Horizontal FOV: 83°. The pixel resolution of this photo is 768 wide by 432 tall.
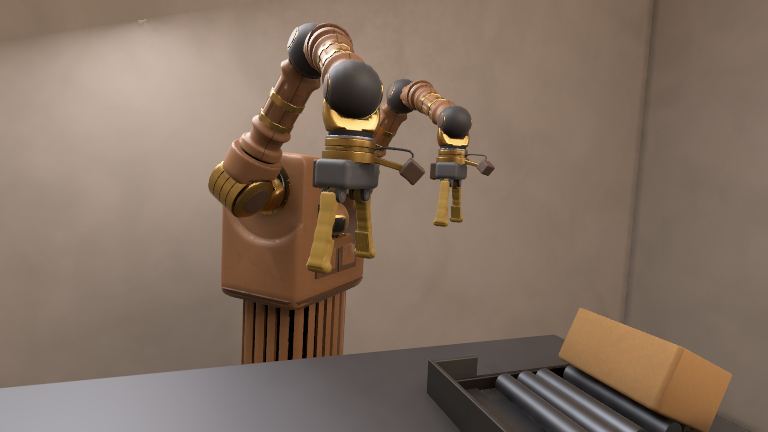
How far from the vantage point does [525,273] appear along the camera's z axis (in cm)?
246.8

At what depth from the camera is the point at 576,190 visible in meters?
2.533

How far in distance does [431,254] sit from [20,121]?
181.4cm

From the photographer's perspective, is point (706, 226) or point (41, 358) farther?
point (706, 226)

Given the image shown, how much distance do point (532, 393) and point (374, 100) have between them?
1.524 ft

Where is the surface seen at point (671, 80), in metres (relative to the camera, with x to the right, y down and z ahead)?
(1.638, -0.772, 2.478)

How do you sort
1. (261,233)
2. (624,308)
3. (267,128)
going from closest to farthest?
(267,128) < (261,233) < (624,308)

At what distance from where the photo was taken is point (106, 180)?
1741 millimetres

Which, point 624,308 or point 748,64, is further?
point 624,308

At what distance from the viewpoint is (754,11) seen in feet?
6.854

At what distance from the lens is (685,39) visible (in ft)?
7.890

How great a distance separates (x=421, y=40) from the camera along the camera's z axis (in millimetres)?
2127

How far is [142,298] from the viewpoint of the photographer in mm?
1825

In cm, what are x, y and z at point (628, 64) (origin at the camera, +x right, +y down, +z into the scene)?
(144.6, -89.6, 257.1)

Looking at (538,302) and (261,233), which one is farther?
(538,302)

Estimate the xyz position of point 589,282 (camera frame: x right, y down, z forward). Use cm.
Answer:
(124.4, 40.3, 263.3)

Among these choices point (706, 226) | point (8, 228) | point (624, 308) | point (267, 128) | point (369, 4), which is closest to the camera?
point (267, 128)

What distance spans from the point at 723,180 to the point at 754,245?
35.1 centimetres

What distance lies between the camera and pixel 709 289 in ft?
7.442

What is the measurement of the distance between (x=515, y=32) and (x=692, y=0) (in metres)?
1.011

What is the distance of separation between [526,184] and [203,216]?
5.471 feet

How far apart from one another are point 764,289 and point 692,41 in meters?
1.340

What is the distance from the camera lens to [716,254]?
7.342ft
